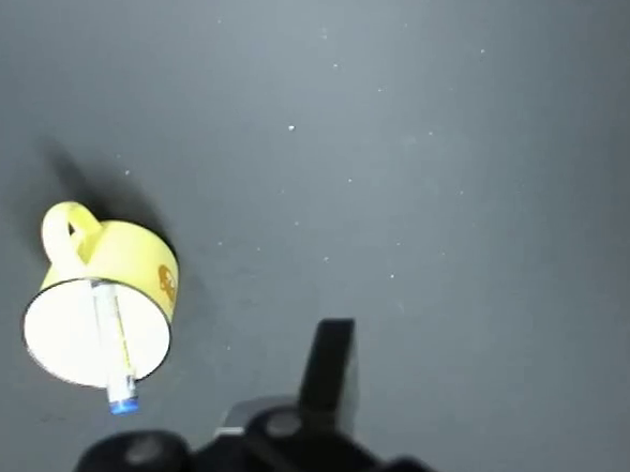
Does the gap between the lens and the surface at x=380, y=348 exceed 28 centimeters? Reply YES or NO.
YES

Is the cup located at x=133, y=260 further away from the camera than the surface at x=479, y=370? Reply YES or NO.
NO

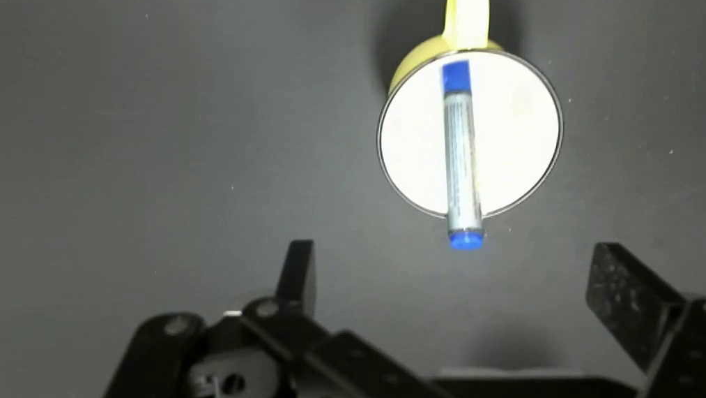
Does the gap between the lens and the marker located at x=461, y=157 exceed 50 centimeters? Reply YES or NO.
NO

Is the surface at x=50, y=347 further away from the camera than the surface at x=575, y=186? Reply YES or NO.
YES

